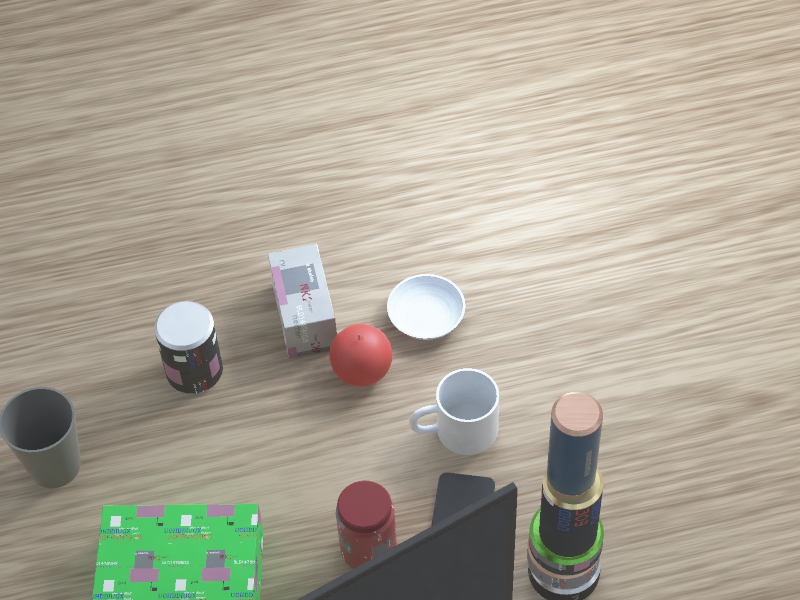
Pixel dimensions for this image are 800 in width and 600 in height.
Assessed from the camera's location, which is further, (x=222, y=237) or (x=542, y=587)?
(x=222, y=237)

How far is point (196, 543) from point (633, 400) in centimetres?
58.3

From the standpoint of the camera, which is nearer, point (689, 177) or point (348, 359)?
point (348, 359)

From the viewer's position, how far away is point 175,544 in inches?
80.42

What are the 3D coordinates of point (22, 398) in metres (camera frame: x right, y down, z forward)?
(-0.459, 0.120, 2.122)

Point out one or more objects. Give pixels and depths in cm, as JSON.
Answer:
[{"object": "box", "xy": [302, 300], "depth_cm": 223.3}, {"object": "jar", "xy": [365, 522], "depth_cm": 199.9}]

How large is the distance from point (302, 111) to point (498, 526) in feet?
3.22

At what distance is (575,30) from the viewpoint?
8.484 ft

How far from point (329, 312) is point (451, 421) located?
224mm

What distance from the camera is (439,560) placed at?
167.9 cm

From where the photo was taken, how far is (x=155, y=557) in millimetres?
2034

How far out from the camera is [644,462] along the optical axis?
2163 millimetres

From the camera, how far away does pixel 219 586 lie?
201.0cm

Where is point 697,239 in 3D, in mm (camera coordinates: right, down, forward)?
(402, -82, 2358)

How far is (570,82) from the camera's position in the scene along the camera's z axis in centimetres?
252.7

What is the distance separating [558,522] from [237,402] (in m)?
0.51

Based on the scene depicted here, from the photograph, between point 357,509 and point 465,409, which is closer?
point 357,509

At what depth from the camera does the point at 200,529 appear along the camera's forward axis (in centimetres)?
205.3
